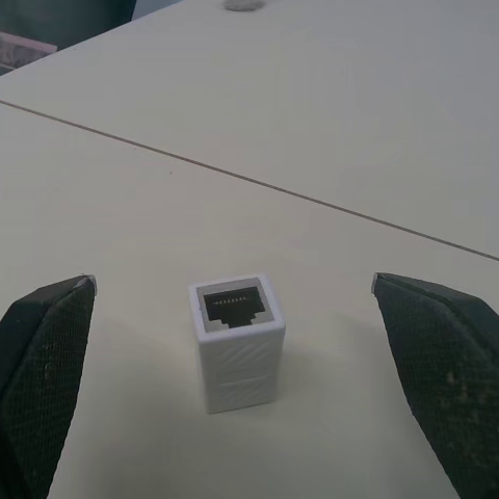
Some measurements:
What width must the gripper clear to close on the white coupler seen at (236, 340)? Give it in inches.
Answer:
Approximately 0.8 inches
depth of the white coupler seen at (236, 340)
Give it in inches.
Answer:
Approximately 3.7 inches
